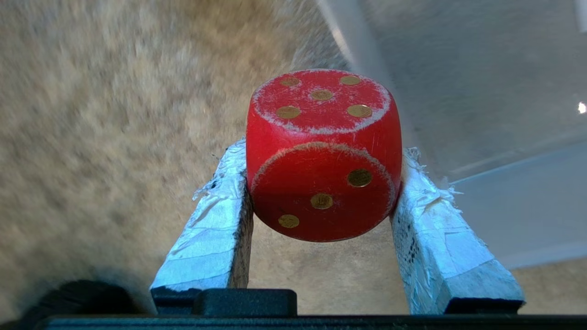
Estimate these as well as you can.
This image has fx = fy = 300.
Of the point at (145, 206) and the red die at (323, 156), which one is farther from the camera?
The farther one is the point at (145, 206).
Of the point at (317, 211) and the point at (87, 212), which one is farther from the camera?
The farther one is the point at (87, 212).
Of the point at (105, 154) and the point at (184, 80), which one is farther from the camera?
The farther one is the point at (105, 154).
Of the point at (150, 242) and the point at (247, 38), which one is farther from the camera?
The farther one is the point at (150, 242).
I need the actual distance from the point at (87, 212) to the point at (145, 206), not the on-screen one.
Just about 8.6cm.
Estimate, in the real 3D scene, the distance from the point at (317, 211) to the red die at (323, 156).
About 2.6cm, straight-line.
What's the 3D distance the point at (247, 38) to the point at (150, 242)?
Best guess: 25.8cm.
